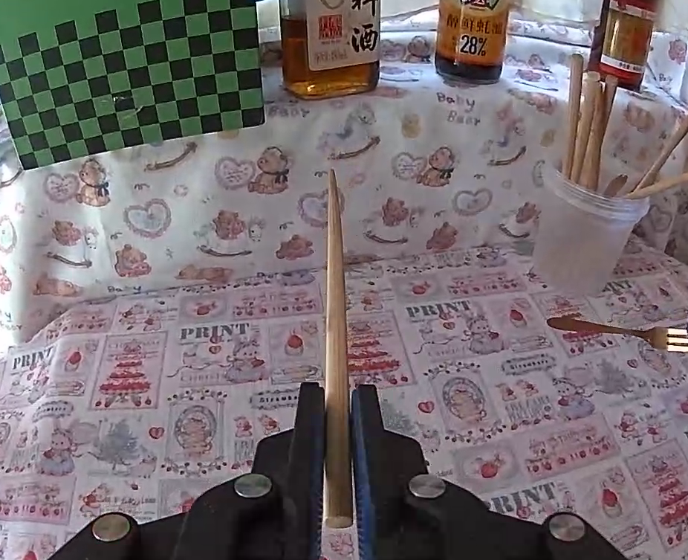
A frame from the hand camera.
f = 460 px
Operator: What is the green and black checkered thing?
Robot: A flat checkerboard-patterned panel
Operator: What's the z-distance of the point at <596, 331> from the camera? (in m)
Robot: 0.328 metres.
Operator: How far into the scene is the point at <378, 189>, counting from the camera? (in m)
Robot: 0.354 metres.
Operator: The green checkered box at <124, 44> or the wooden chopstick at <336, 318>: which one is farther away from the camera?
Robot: The green checkered box.
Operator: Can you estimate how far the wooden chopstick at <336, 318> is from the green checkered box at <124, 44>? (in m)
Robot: 0.207 metres.
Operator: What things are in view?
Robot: Bottles, a cup of wooden sticks, a fork, a checkered board, patterned cloth and a gripper holding a stick
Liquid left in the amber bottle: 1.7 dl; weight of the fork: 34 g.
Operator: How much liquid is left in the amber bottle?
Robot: The amber bottle has 1.7 dl of liquid left.
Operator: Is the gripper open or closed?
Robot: Closed
